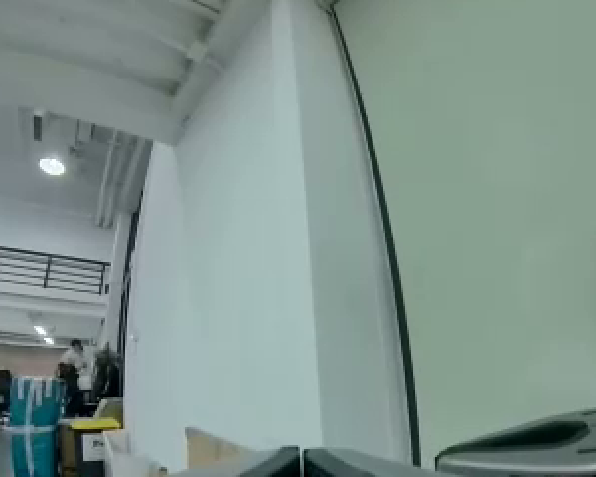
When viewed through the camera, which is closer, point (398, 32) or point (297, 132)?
point (297, 132)

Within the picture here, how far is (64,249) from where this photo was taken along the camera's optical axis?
18.001ft

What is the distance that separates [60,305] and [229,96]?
20.138 feet

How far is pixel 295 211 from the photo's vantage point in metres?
0.61

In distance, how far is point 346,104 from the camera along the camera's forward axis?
0.90 m

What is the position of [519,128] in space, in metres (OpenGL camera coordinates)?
(0.437, 0.241, -0.526)

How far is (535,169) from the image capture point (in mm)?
483

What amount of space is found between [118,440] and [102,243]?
549.8 centimetres

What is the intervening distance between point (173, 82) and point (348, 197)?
6.003ft

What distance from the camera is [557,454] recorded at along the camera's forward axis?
0.319 feet

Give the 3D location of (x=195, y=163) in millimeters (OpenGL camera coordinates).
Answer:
(-503, 380, -1475)

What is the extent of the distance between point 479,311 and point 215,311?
27.09 inches

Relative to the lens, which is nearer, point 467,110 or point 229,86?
point 467,110

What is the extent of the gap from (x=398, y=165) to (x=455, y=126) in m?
0.17

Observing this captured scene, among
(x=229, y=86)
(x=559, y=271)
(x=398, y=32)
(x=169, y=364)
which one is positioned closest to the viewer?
(x=559, y=271)

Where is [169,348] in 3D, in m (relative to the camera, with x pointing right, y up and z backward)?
(-0.531, -0.435, -1.112)

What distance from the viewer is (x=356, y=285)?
593mm

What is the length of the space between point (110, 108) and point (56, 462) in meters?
2.70

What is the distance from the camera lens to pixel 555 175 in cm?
45.1

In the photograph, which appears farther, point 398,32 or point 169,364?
point 169,364

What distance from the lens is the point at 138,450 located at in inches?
60.38

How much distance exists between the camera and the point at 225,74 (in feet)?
5.11

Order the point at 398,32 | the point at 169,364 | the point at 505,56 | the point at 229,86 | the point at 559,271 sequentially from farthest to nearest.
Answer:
the point at 229,86, the point at 169,364, the point at 398,32, the point at 505,56, the point at 559,271
